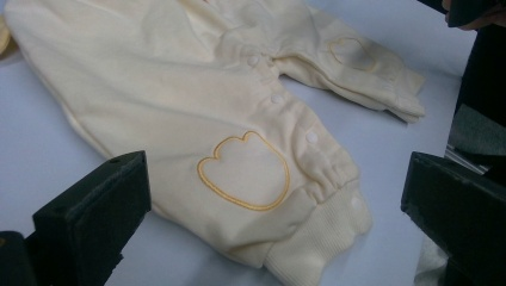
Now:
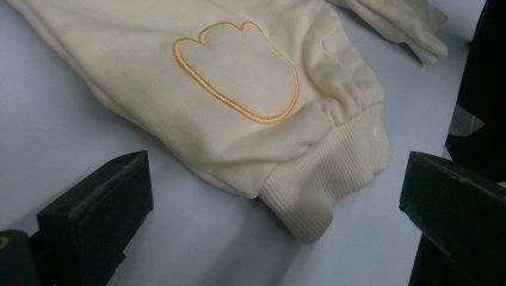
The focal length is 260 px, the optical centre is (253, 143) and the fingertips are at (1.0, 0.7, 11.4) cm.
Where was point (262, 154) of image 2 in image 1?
[261, 236]
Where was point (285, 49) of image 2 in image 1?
[278, 145]
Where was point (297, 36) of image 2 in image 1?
[286, 134]
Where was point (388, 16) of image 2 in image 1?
[365, 93]
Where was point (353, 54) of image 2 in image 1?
[331, 141]
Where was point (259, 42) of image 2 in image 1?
[257, 146]
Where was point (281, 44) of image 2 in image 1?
[275, 142]
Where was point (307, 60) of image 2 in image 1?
[295, 152]
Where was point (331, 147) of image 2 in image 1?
[316, 221]
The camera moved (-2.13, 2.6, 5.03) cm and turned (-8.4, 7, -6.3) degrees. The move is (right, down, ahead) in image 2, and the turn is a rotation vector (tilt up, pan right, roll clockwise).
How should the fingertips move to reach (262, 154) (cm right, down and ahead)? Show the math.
In image 1: (261, 236)
Lens distortion: small
Without the rotation = (261, 236) rotated by (8.4, -7, 6.3) degrees = (222, 194)
Disparity in x = 222 - 262 = -40 px
Pixels from centre = 222 - 253 = -31 px
Depth = (focal length * move right - pixels from centre * move ahead) / disparity = (260 * (-2.13) - (-31) * 5.03) / (-40) = (-553.8 - (-155.93)) / (-40) = -397.87 / (-40) = 9.9 cm
Right of the camera = (x - centre x) * depth / focal length = (262 - 253) * 9.9 / 260 = 0.3 cm
Down from the camera = (y - centre y) * depth / focal length = (154 - 143) * 9.9 / 260 = 0.4 cm
From the fingertips = (right, down, depth) - fingertips = (0.3, 0.4, 9.9) - (1.0, 0.7, 11.4) = (-0.7, -0.3, -1.5) cm
If I closed now, would that point be between the fingertips? yes
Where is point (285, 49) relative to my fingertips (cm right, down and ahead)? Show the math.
In image 1: (278, 145)
Lens distortion: small
Without the rotation = (278, 145) rotated by (8.4, -7, 6.3) degrees = (248, 108)
Disparity in y = 108 - 49 = 59 px
Pixels from centre = 108 - 143 = -35 px
Depth = (focal length * move down - pixels from centre * move ahead) / disparity = (260 * 2.6 - (-35) * 5.03) / 59 = (676 - (-176.05)) / 59 = 852.05 / 59 = 14.4 cm
Right of the camera = (x - centre x) * depth / focal length = (285 - 253) * 14.4 / 260 = 1.8 cm
Down from the camera = (y - centre y) * depth / focal length = (49 - 143) * 14.4 / 260 = -5.2 cm
From the fingertips = (right, down, depth) - fingertips = (1.8, -5.2, 14.4) - (1.0, 0.7, 11.4) = (0.8, -5.9, 3.0) cm
If I closed now, would that point be between the fingertips? no
